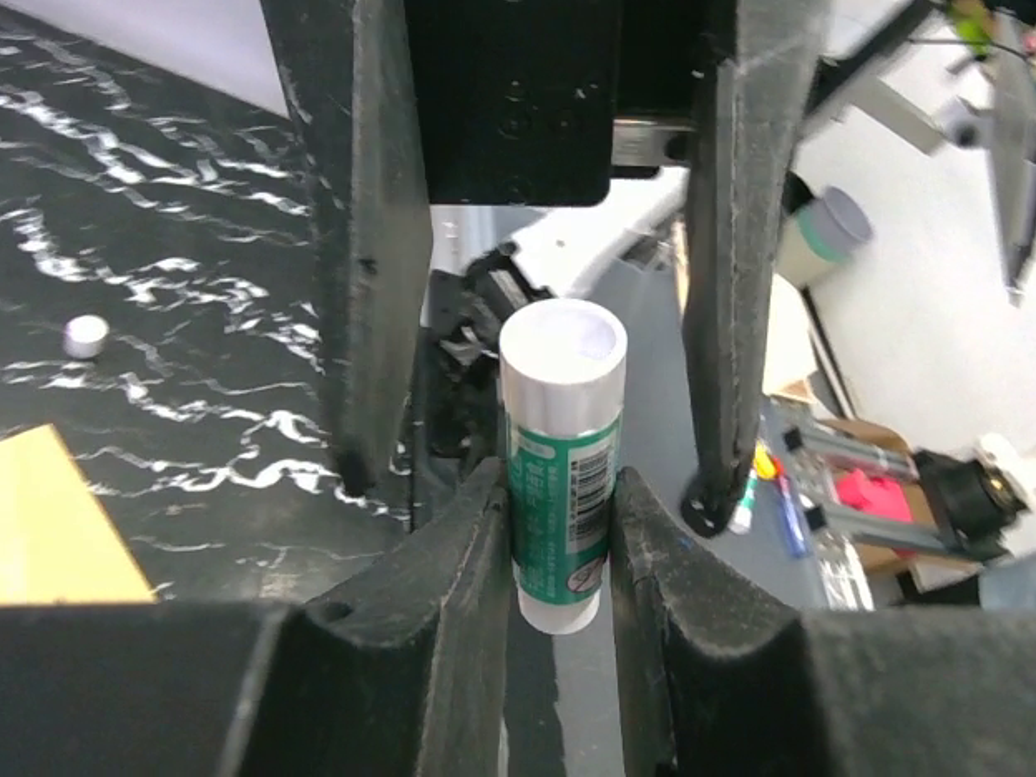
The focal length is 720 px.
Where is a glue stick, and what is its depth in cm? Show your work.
Location: (561, 336)
Edge pixels: (508, 466), (616, 466)
Size in pixels = 616 - 508 = 108 px
True size ≈ 1.8 cm
Depth = focal length * true size / size in pixels = 720 * 1.8 / 108 = 12.0 cm
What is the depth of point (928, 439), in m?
2.391
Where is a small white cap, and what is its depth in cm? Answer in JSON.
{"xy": [88, 329], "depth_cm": 47.2}
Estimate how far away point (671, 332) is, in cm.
89.6
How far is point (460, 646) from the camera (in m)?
0.077
